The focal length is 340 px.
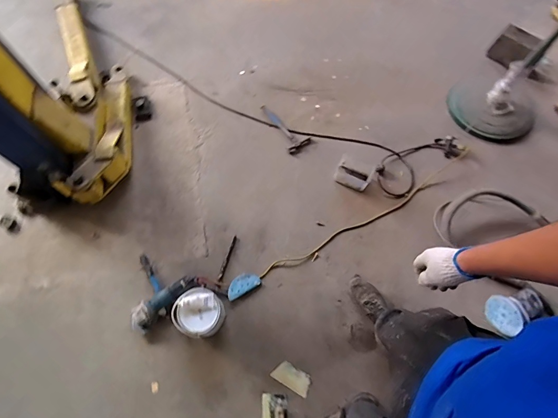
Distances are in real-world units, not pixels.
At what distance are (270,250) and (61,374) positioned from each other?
87.2cm

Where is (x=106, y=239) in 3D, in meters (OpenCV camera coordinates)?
(-0.712, 0.125, 1.382)

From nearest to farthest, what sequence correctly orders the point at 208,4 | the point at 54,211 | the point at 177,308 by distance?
the point at 177,308, the point at 54,211, the point at 208,4

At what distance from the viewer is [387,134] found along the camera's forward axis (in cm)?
161.5

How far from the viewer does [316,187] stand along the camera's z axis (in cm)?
147.9

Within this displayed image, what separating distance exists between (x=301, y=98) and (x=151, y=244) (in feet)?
3.14

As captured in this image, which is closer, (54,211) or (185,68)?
(54,211)

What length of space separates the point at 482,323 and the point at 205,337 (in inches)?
42.39

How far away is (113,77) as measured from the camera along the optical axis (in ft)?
5.17

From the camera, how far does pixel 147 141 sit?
61.68 inches

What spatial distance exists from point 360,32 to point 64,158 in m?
1.54

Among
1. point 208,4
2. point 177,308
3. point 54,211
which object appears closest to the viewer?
point 177,308

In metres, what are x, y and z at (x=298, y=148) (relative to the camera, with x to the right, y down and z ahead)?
(0.089, -0.277, 1.551)

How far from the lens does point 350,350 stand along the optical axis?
1.26 meters

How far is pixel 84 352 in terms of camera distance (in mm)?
1243

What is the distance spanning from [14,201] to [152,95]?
0.78 m

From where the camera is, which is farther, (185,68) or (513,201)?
(185,68)

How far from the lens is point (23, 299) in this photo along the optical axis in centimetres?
129.4

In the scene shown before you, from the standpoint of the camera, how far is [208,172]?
150.5 centimetres

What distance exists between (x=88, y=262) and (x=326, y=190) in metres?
1.03

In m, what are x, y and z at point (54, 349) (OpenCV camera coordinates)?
(-0.823, 0.512, 1.233)

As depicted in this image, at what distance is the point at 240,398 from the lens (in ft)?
4.00

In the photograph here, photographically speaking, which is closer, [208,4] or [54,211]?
[54,211]
